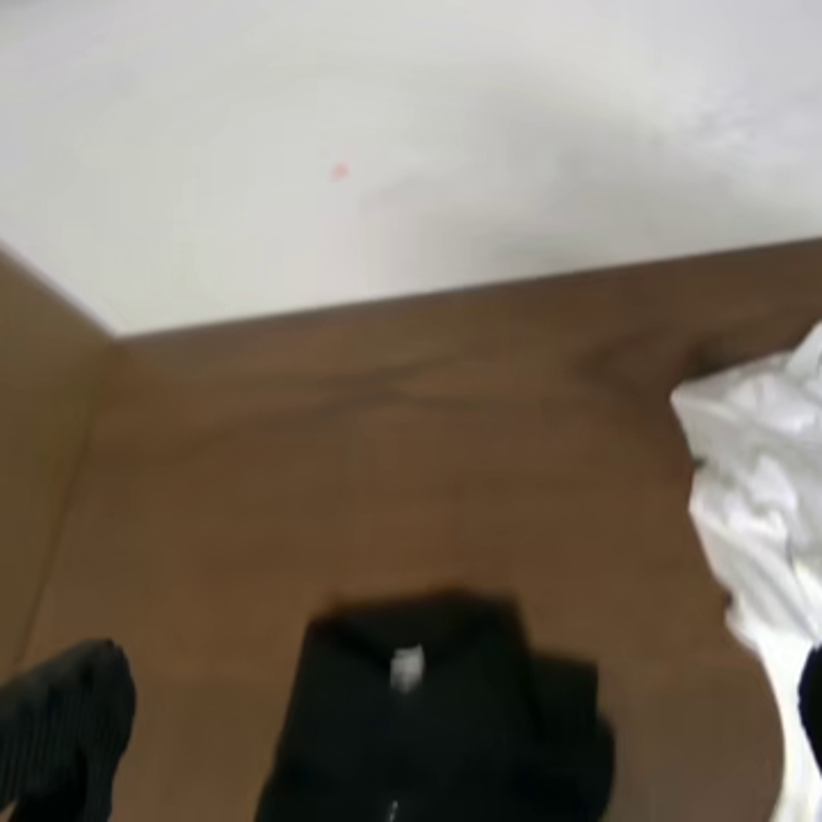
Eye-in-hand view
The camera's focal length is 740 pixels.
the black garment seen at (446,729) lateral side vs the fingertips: left
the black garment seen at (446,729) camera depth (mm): 489
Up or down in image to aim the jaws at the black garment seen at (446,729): down
